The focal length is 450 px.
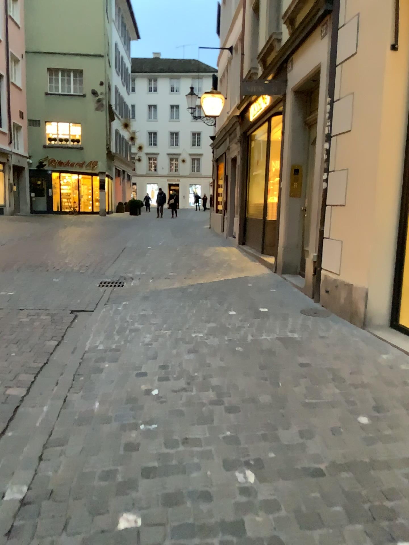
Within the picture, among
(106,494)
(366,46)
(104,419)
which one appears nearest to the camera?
(106,494)

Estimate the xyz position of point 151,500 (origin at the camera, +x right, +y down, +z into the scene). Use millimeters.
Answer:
(-218, 973, 1873)

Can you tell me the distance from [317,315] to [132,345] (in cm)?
210

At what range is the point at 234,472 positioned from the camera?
81.6 inches

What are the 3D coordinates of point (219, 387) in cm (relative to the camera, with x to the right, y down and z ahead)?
(11, 81, 300)

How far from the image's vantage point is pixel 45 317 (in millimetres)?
4539

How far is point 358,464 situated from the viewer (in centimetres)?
214

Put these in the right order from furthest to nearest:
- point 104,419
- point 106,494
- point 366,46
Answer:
point 366,46, point 104,419, point 106,494

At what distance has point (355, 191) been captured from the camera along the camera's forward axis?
14.6ft

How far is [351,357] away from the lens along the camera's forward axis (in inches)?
139

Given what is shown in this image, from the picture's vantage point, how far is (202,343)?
3.92 meters

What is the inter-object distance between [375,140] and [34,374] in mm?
3431

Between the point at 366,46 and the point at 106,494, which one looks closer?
the point at 106,494

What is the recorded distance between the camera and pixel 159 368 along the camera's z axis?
3330mm

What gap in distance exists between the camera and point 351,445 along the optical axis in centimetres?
230

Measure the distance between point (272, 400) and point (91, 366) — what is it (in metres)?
1.37

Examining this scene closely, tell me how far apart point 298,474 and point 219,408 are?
74 cm

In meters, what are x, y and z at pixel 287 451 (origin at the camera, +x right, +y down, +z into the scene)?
(0.42, 0.92, 2.24)

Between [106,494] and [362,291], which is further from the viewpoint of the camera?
[362,291]

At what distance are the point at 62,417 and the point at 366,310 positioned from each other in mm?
2985

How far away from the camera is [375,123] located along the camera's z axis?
403 centimetres

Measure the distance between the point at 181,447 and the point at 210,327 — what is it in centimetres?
211
